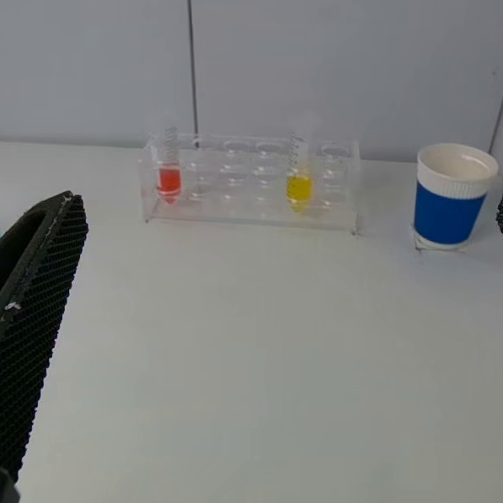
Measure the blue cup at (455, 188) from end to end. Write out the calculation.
Physical size ≈ 10.7 cm
Opposite edges: (451, 248), (459, 144)
Size in the image = √((459 − 451)² + (248 − 144)²) = 104 px
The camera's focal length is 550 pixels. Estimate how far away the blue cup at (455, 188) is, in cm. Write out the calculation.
Distance from the camera = focal length × physical size / size in the image = 550 × 10.7 / 104 = 56.6 cm
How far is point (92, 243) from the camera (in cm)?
57.8
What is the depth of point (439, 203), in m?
0.54
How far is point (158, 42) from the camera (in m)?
0.69
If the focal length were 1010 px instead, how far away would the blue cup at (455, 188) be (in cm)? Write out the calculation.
Distance from the camera = focal length × physical size / size in the image = 1010 × 10.7 / 104 = 103.9 cm
